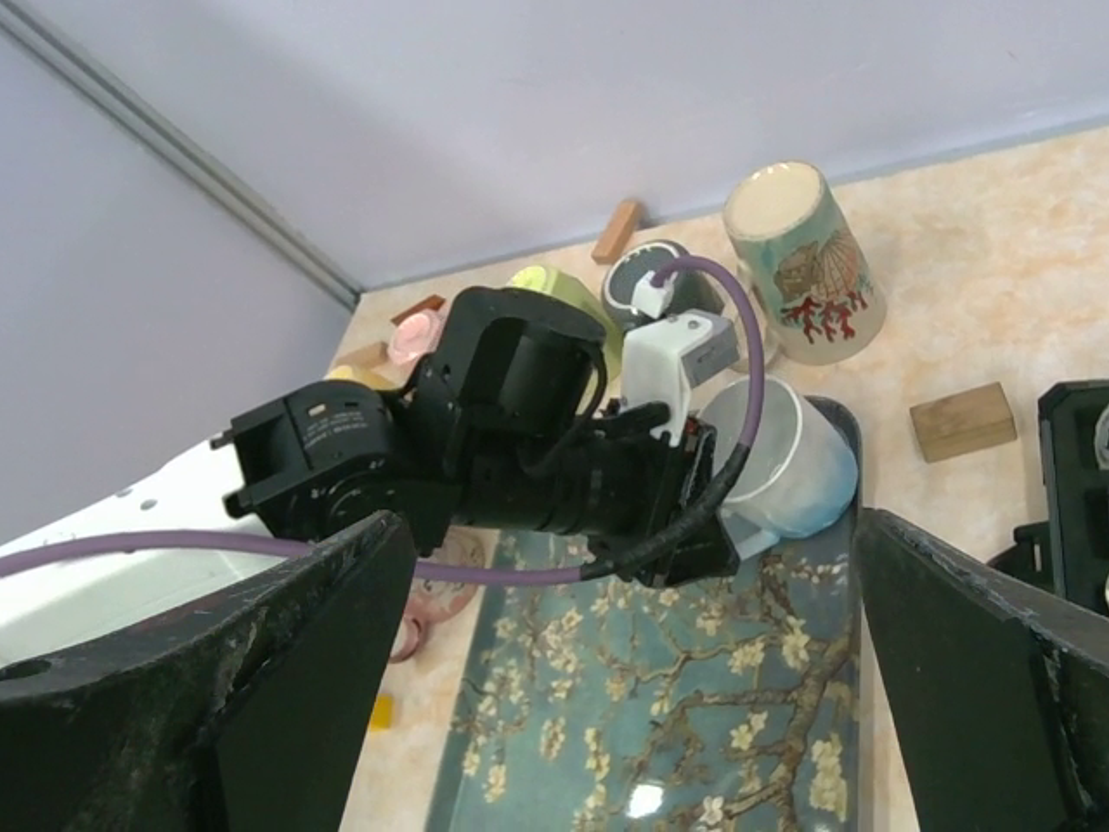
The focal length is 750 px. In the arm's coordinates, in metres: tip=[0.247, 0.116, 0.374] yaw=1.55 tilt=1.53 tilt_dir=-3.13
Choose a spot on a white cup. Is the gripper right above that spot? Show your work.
White cup: pixel (791, 494)
Spot straight below the gripper: (940, 815)
Gap right in the image ≈ -0.040 m
Gap up in the image ≈ 0.170 m
Image right, in the arm's axes = (cos(yaw), sin(yaw)) = (cos(1.55), sin(1.55)) = (0.021, 1.000)
Image up, in the arm's axes = (-sin(yaw), cos(yaw)) = (-1.000, 0.021)
Move = gap right × image right + gap up × image up = -0.040 × (0.021, 1.000) + 0.170 × (-1.000, 0.021) = (-0.171, -0.036) m
New position = tip + move = (0.247, 0.116) + (-0.171, -0.036) = (0.076, 0.080) m
Distance to move = √((-0.171)² + (-0.036)²) = 0.175 m
Lined up (within 0.02 m)? 0.175 ≥ 0.02, so no
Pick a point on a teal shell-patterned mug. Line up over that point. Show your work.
Teal shell-patterned mug: pixel (801, 260)
Spot straight below the gripper: (940, 815)
Gap right in the image ≈ -0.001 m
Gap up in the image ≈ 0.326 m
Image right, in the arm's axes = (cos(yaw), sin(yaw)) = (cos(1.55), sin(1.55)) = (0.021, 1.000)
Image up, in the arm's axes = (-sin(yaw), cos(yaw)) = (-1.000, 0.021)
Move = gap right × image right + gap up × image up = -0.001 × (0.021, 1.000) + 0.326 × (-1.000, 0.021) = (-0.326, 0.006) m
New position = tip + move = (0.247, 0.116) + (-0.326, 0.006) = (-0.079, 0.122) m
Distance to move = √((-0.326)² + 0.006²) = 0.326 m
Lined up before the move (within 0.02 m)? 0.326 ≥ 0.02, so no
